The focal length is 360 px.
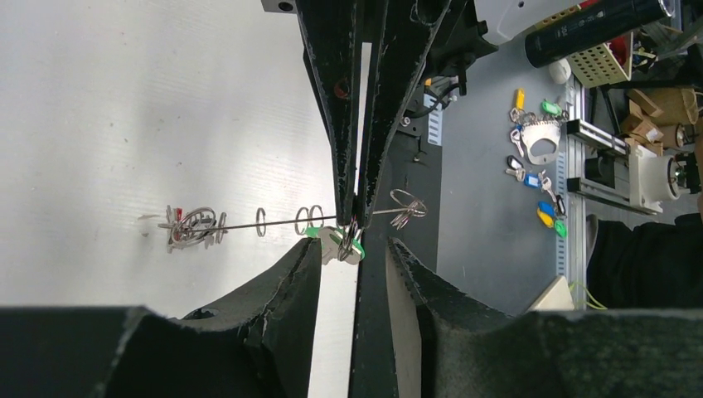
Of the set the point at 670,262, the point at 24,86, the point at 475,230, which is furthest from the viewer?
the point at 670,262

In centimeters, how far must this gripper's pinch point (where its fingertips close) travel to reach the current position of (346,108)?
6.0

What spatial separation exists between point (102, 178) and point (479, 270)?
0.508 metres

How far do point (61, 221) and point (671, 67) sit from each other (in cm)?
392.9

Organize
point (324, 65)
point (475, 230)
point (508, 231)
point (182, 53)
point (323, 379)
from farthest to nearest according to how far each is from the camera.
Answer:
point (508, 231) → point (475, 230) → point (323, 379) → point (182, 53) → point (324, 65)

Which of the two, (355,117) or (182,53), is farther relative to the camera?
(182,53)

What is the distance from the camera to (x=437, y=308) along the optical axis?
7.6cm

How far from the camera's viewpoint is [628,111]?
3.033 metres

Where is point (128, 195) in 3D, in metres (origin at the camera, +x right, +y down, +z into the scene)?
(-0.202, -0.006, 0.315)

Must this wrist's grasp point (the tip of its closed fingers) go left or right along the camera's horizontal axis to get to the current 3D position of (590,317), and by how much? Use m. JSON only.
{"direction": "right", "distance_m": 0.023}

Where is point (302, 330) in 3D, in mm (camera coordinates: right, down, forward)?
(-15, 35, 99)

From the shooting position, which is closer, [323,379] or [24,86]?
[24,86]

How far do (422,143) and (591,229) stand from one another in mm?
570

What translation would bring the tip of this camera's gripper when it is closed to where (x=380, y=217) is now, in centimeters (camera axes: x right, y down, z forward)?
(3.3, 0.1, 31.8)

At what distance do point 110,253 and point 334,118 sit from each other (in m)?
0.287

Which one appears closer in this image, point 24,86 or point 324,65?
point 324,65

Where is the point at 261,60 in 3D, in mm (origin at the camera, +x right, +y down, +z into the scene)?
(-105, -157, 396)

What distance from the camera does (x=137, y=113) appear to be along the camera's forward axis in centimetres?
32.5

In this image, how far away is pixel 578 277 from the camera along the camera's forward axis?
0.742 metres

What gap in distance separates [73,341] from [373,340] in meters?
0.445

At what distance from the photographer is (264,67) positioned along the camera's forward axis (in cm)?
39.7

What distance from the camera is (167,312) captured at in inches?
12.78

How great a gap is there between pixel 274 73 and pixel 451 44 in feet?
0.672

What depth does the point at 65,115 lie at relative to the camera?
11.63 inches

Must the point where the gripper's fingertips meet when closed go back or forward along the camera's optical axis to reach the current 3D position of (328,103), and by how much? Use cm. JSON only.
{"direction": "back", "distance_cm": 3.8}

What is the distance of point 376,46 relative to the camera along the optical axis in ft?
0.340

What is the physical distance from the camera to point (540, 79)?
2.370ft
